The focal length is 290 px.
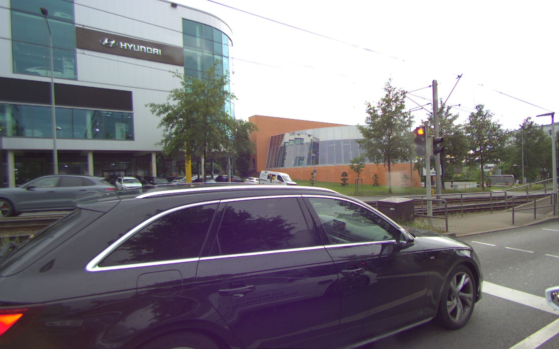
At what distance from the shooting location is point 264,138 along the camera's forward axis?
64.5 meters

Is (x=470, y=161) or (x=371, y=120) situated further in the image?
(x=470, y=161)

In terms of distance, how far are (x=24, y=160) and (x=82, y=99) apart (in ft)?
67.1

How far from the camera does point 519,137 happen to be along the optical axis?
5965cm

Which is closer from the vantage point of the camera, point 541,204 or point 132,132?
point 541,204

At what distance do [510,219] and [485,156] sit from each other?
1705 inches

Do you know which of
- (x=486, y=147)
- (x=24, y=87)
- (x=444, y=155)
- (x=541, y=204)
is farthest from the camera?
(x=486, y=147)

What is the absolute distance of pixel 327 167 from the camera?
53.7 meters

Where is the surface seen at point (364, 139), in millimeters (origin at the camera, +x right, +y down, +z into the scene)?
(10438, -4503, 35880)

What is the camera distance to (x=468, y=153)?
4741 centimetres

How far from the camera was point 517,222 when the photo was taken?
9661mm

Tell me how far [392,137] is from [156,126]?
2851 centimetres

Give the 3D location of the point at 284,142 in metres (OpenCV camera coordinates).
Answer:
(0.50, -6.80, 60.34)

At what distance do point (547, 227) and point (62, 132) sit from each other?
3549cm

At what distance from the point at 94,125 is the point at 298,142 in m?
36.5

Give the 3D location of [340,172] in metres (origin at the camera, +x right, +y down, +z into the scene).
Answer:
(9.73, -0.74, 47.12)

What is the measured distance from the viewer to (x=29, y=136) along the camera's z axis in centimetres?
2642

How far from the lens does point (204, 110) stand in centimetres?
2295

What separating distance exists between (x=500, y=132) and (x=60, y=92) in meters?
62.1

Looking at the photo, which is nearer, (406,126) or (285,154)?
(406,126)

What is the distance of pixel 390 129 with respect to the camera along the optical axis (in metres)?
37.3

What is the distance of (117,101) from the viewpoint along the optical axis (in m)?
30.2

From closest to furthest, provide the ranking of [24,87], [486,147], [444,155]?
[24,87]
[444,155]
[486,147]
